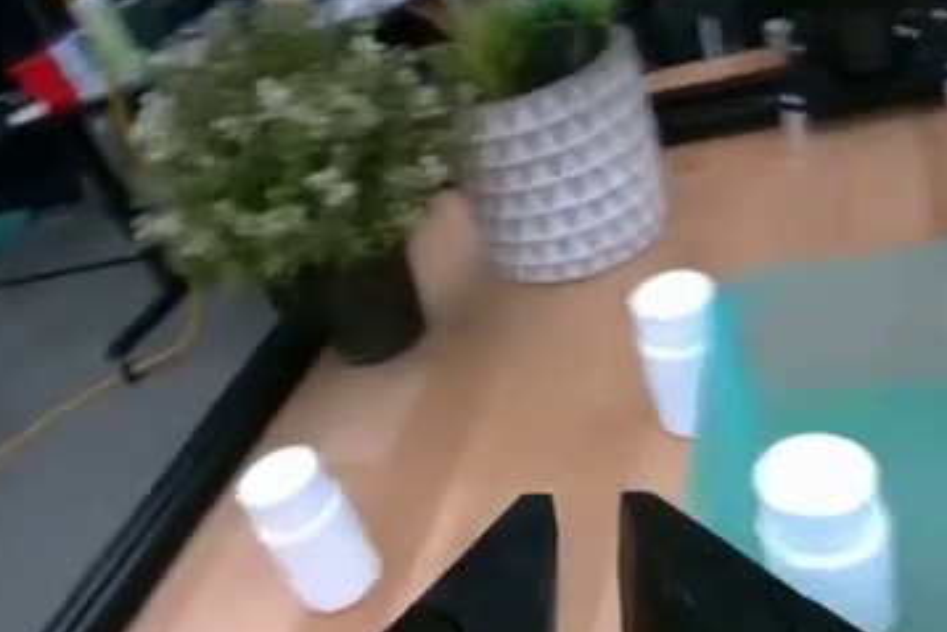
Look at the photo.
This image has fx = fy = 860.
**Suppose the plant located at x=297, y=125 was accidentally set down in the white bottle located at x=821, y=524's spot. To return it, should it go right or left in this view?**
Left.

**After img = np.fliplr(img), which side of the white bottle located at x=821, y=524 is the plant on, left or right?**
Right.

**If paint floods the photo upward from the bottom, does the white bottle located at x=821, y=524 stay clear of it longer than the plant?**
No.

